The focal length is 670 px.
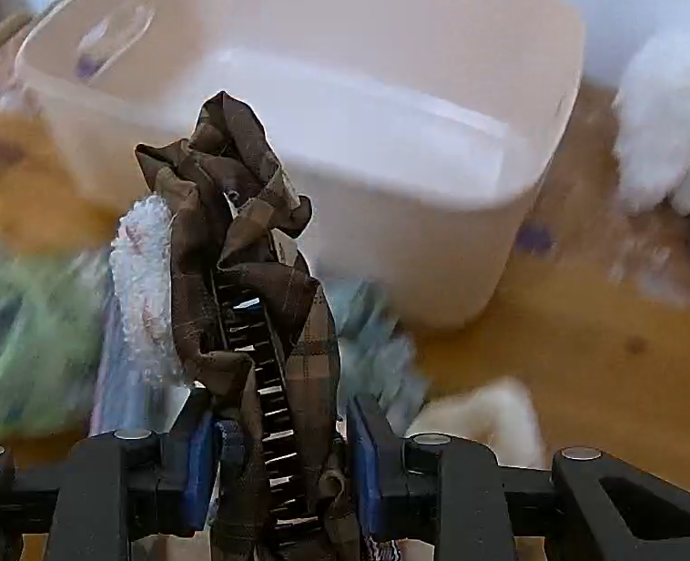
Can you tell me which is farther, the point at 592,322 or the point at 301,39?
the point at 301,39

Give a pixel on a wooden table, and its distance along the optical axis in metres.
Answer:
(607, 369), 0.361 metres

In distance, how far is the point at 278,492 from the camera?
11.7 centimetres

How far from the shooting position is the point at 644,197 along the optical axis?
41.2 centimetres

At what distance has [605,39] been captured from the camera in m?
0.471

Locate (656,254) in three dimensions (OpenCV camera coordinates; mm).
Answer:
(202, -15, 411)

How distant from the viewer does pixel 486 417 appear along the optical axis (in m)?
0.255

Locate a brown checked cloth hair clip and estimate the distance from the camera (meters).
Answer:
(252, 270), 0.125 meters

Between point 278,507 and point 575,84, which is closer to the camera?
point 278,507

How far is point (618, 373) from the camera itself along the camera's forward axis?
35.9cm

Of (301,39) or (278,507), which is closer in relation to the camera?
(278,507)

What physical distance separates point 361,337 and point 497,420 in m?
0.090

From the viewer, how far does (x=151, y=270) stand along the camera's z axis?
0.400 feet

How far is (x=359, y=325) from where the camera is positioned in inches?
12.81

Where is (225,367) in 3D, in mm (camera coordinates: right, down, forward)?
(-21, 15, 119)

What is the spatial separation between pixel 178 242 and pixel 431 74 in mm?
368

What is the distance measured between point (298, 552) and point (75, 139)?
307 millimetres

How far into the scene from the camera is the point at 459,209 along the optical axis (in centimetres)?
27.4

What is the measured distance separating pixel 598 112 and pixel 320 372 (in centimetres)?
44.5
